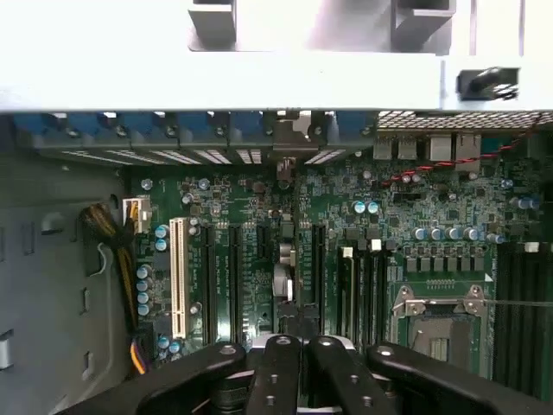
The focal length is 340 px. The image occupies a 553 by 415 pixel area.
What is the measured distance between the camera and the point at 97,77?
9.8 centimetres

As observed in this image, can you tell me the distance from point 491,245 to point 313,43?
208mm

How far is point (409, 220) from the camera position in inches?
10.10

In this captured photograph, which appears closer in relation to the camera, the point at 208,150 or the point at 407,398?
the point at 407,398

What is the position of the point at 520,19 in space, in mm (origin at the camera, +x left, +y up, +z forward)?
(-198, 155, 272)

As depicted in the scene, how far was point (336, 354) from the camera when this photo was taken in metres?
0.10

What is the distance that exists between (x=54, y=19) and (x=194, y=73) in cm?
23.9

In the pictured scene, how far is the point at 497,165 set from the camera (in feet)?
0.84

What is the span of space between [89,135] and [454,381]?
0.500 ft

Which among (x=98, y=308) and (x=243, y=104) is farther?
(x=98, y=308)

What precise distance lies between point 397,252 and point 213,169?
0.495 ft

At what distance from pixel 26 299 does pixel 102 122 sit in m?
0.09

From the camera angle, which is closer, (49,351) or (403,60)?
(403,60)

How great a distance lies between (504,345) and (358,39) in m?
0.27

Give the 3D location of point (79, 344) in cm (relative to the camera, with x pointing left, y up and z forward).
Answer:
(11.1, -7.5, 18.9)

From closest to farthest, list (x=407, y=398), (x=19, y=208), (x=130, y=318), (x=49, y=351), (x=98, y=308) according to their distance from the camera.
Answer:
(x=407, y=398) < (x=19, y=208) < (x=49, y=351) < (x=98, y=308) < (x=130, y=318)

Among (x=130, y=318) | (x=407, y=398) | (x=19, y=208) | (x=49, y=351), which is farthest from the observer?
(x=130, y=318)

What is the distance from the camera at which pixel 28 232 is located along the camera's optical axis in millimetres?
149

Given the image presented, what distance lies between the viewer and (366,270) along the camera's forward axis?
25.6 centimetres

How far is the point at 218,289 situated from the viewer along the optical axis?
0.25 metres

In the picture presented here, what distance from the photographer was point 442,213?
0.26 m

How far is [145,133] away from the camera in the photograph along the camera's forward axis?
136 mm

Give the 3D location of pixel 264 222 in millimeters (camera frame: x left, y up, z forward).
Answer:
(8, -8, 253)
